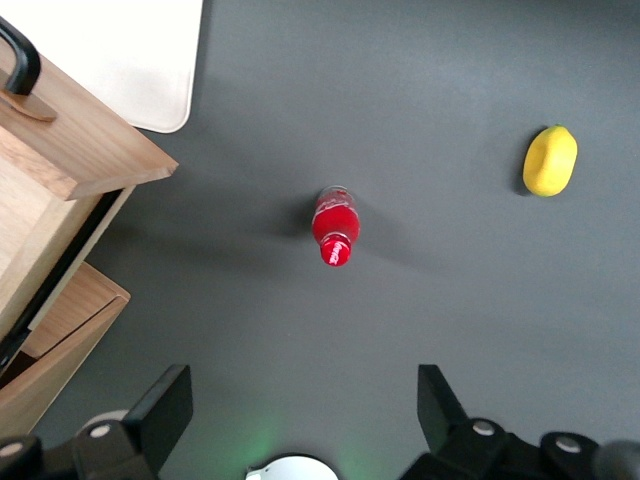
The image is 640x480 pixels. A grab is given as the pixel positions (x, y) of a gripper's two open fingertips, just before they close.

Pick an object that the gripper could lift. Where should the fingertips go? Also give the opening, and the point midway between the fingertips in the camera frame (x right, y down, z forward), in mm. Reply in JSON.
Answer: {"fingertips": [[516, 158], [577, 165]], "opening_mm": 78, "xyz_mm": [280, -99, 482]}

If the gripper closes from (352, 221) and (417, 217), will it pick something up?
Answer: No

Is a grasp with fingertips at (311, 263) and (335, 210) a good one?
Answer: Yes

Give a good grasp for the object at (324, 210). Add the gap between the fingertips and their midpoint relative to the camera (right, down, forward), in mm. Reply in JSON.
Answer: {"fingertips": [[306, 239], [365, 237]], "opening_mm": 57, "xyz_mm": [11, -2, 376]}

